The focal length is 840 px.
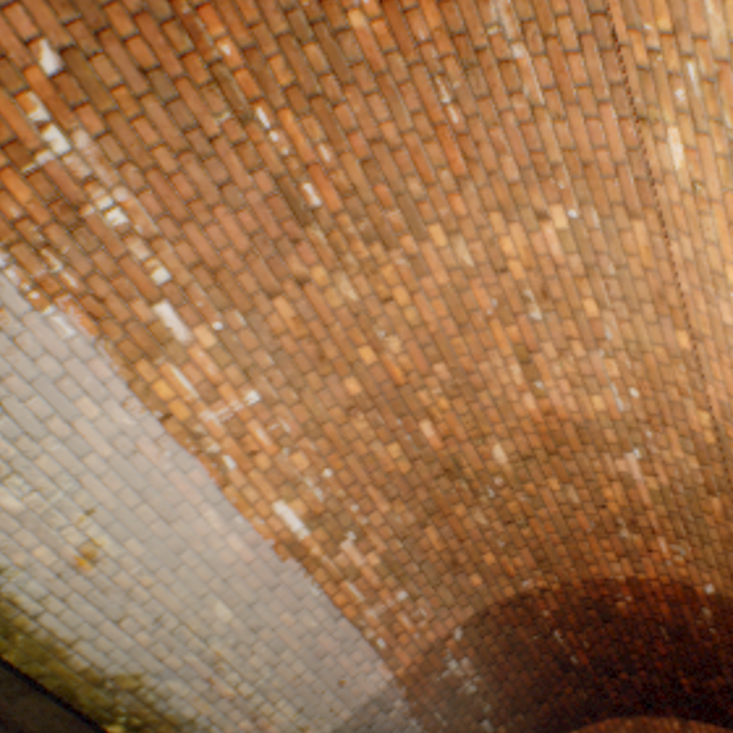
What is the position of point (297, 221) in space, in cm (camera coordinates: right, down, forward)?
(-34, -78, 488)

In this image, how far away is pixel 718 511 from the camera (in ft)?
17.4

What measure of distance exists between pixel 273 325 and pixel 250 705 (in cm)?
303

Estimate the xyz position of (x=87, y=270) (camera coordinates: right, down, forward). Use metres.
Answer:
(-1.38, -0.47, 4.76)

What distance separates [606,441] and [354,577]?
2158 mm

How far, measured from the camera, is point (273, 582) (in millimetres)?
6020

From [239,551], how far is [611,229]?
10.7ft

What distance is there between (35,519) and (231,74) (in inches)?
107

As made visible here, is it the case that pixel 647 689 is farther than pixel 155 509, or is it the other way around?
pixel 647 689

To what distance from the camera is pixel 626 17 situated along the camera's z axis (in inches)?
126

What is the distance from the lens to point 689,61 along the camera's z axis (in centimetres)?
300

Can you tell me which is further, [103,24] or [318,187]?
[318,187]

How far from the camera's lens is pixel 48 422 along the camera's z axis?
5007 millimetres

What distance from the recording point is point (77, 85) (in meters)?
4.39

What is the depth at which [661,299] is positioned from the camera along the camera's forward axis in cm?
433

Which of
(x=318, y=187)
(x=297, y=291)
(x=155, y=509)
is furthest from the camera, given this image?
(x=155, y=509)

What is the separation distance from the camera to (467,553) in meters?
6.48

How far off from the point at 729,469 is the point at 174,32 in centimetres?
373

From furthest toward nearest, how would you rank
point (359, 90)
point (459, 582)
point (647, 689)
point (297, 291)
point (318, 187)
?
point (647, 689), point (459, 582), point (297, 291), point (318, 187), point (359, 90)

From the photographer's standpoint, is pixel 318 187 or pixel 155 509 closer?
pixel 318 187

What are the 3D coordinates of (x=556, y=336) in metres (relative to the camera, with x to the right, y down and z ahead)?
(1.18, -0.17, 5.02)

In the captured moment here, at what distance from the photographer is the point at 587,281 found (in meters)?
4.60

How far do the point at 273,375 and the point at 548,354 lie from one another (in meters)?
1.70
